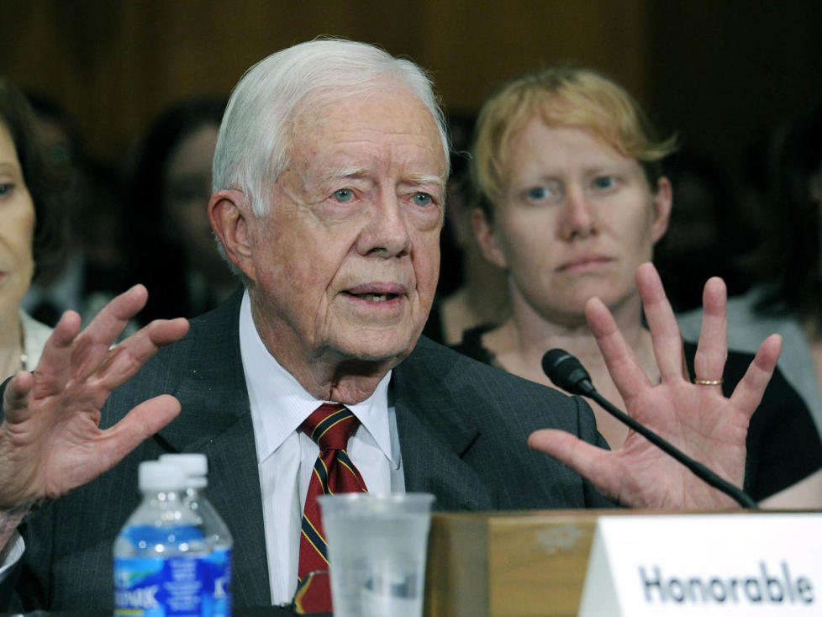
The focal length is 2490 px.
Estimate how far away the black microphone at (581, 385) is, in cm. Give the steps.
Edges: (546, 351), (743, 508)
Physical span parallel to the image plane ≈ 32.0 cm
Span in the image = sqrt((743 - 546)^2 + (508 - 351)^2) = 252 px
Distance = focal length * physical span / span in the image = 2490 * 32.0 / 252 = 316.2 cm
